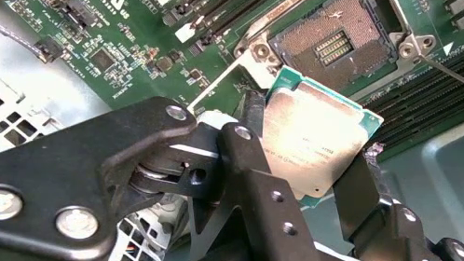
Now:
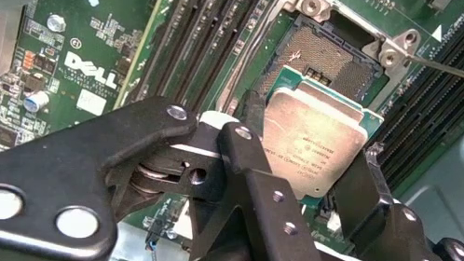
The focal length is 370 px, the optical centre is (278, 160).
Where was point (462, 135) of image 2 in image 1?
[427, 139]
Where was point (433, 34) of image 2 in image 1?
[444, 47]
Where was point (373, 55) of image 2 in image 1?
[394, 42]
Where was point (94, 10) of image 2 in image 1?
out of view
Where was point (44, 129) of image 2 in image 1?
out of view
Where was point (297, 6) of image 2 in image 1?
out of view
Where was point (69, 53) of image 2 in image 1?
out of view
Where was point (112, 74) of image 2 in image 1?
out of view
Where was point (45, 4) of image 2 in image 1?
out of view
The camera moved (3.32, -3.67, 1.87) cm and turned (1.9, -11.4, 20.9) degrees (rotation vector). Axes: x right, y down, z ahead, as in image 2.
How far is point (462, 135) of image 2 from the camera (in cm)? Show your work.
Match in image 1: (427, 139)
Lens distortion: small
Corrected for the turn = (427, 139) rotated by (-1.9, 11.4, -20.9) degrees = (501, 78)
Parallax in y = 78 − 135 = -57 px
Pixels from centre = 78 − 160 = -82 px
Depth = (focal length × move down − pixels from centre × move ahead) / parallax = (370 × (-3.67) − (-82) × 1.87) / (-57) = (-1357.9 − (-153.34)) / (-57) = -1204.56 / (-57) = 21.1 cm
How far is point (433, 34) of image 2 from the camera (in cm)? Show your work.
Match in image 1: (444, 47)
Lens distortion: small
Corrected for the turn = (444, 47) rotated by (-1.9, 11.4, -20.9) degrees = (481, -21)
Parallax in y = -21 − 34 = -55 px
Pixels from centre = -21 − 160 = -181 px
Depth = (focal length × move down − pixels from centre × move ahead) / parallax = (370 × (-3.67) − (-181) × 1.87) / (-55) = (-1357.9 − (-338.47)) / (-55) = -1019.43 / (-55) = 18.5 cm
